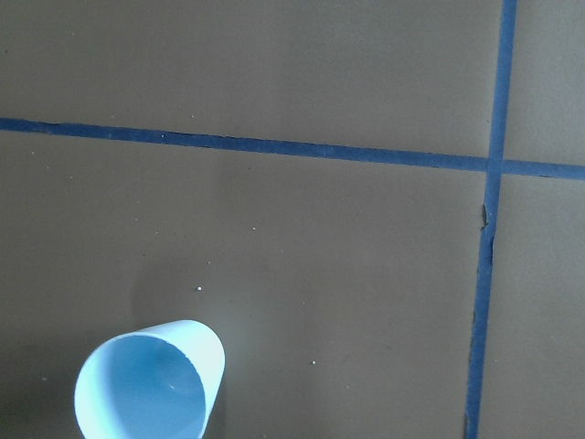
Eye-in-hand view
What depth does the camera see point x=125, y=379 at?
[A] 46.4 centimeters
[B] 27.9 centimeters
[B]
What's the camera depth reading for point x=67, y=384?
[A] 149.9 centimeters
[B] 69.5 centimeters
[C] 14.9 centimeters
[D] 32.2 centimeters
[D]
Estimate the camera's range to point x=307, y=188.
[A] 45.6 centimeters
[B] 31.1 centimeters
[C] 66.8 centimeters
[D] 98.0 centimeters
[B]
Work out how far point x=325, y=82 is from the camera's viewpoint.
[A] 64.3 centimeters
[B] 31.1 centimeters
[B]
